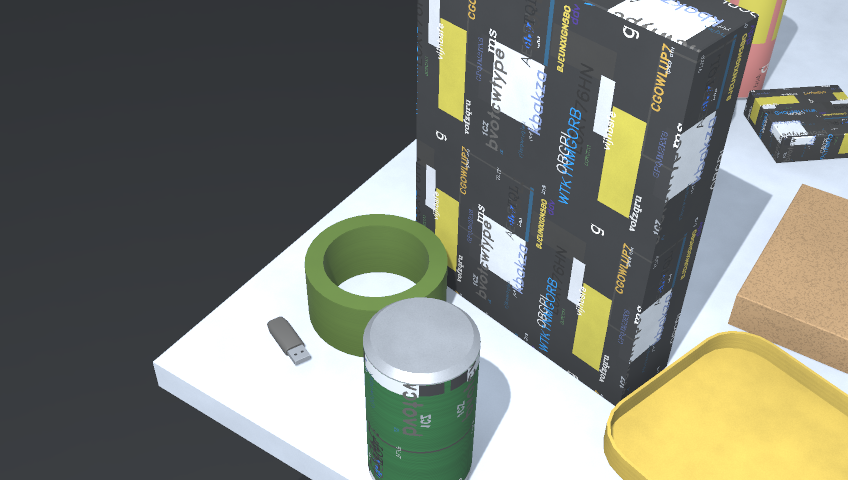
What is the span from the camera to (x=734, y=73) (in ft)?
1.72

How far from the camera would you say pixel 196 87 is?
2.16m

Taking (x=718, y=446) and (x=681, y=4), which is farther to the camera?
(x=718, y=446)

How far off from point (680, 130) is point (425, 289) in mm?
232

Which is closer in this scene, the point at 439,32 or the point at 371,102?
the point at 439,32

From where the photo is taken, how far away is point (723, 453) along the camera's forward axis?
633 millimetres

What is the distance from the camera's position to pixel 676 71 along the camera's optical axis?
19.55 inches

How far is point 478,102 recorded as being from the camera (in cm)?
62.2

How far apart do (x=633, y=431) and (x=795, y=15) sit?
63.4cm

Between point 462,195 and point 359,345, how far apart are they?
0.13m

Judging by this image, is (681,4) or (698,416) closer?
(681,4)

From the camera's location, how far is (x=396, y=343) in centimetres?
54.1

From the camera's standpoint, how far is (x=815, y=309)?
2.275ft

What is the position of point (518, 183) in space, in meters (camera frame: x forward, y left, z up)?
(0.630, -0.061, 0.036)

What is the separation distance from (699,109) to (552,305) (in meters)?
0.20

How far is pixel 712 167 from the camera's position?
22.38 inches

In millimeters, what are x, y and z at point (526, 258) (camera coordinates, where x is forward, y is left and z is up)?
(661, -69, -12)
